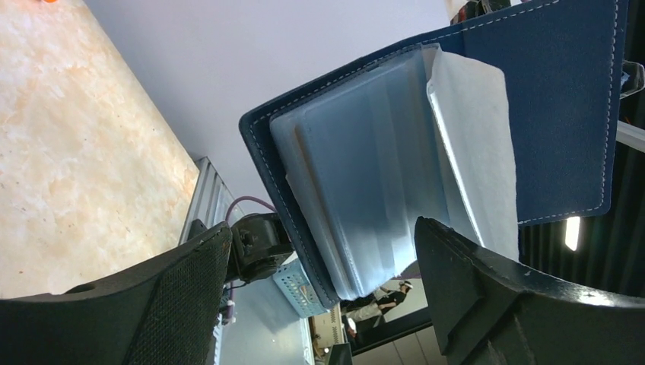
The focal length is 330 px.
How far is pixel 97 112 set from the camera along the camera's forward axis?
1.394 ft

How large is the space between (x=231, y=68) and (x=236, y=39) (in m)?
0.056

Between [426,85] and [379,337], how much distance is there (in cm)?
453.3

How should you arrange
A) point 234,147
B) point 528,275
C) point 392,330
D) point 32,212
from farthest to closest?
1. point 392,330
2. point 234,147
3. point 32,212
4. point 528,275

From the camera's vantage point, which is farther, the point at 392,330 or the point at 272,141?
the point at 392,330

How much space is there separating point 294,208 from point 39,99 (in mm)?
364

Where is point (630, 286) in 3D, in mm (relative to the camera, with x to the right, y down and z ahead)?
(2429, 834, 2615)

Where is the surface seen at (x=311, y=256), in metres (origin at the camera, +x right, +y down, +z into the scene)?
(-0.007, 0.033, 0.147)

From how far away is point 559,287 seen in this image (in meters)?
0.070

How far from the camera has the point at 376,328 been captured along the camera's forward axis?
13.870ft

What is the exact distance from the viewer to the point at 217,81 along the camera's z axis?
65.0 centimetres

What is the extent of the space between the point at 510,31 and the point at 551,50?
0.060ft

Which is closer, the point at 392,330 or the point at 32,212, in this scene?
the point at 32,212

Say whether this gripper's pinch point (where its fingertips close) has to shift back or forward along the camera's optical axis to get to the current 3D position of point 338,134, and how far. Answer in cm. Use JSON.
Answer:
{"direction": "back", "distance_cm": 2.9}

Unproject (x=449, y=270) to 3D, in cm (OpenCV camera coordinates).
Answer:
(4.0, 2.9, 10.8)

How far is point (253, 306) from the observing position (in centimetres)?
65.4

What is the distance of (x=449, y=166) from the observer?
0.392 feet

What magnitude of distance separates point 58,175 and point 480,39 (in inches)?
15.24

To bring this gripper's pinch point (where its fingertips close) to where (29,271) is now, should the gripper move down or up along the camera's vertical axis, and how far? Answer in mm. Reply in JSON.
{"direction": "down", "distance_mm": 52}

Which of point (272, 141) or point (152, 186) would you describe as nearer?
point (272, 141)

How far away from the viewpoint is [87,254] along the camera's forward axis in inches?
12.67

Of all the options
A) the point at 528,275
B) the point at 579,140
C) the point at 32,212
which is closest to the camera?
the point at 528,275

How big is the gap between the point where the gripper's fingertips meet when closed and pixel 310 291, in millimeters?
768

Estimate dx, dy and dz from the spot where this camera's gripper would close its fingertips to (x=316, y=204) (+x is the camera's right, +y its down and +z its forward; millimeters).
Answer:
(-4, -11, -20)

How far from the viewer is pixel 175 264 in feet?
0.295

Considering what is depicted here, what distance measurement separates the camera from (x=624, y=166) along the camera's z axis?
237.0 cm

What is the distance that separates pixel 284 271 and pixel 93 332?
807 mm
